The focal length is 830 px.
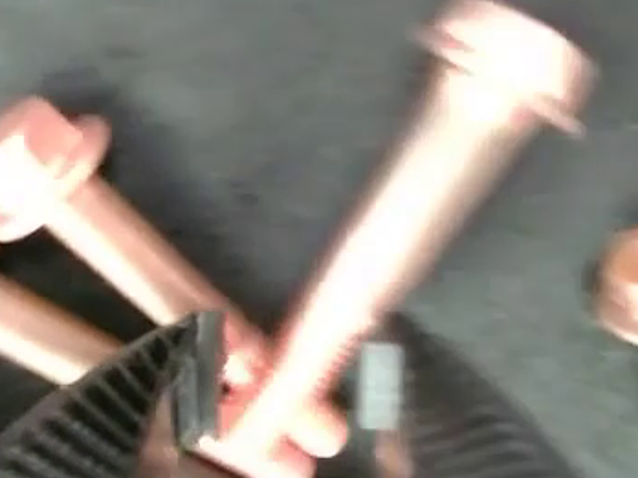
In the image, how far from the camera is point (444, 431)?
9.2 centimetres

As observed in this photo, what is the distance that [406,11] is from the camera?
0.378 ft

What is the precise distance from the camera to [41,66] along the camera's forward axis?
114 millimetres

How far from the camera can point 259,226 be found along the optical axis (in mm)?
131

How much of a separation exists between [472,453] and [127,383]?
0.141ft

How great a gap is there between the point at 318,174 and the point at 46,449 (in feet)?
0.185

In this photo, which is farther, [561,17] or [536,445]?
[561,17]

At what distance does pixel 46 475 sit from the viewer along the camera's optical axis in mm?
88

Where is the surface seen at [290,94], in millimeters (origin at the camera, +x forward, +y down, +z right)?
(120, -21, -4)

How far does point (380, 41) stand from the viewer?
4.60 inches

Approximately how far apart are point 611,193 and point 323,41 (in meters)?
0.052

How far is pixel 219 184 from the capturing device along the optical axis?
0.414ft

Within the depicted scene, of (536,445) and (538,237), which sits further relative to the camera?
(538,237)

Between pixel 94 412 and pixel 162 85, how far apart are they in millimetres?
47

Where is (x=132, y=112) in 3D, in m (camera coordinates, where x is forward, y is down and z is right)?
(0.119, -0.018, -0.027)

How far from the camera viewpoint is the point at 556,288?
0.141 meters
